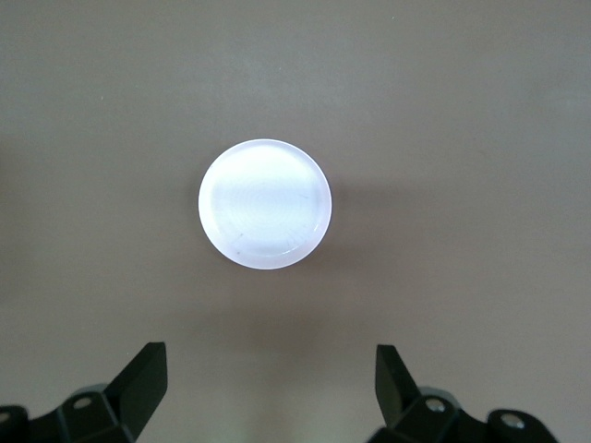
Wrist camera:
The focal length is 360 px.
Depth estimate for the pink plate at pixel (265, 218), please.
=> 51.9 centimeters
How far into the scene is the point at (107, 338), counting from the camera?
=> 55.7 centimeters
Is distance camera to the point at (331, 90) smaller than 100 centimeters?
=> Yes
What's the depth to the point at (175, 357)?
=> 56.8 centimeters
Give the 3D distance separating the pink plate at pixel (265, 218) and the point at (464, 129).
=> 30.8 centimeters
Judging from the image, how far is the point at (175, 357) from the point at (279, 75)?
=> 45.6 centimeters
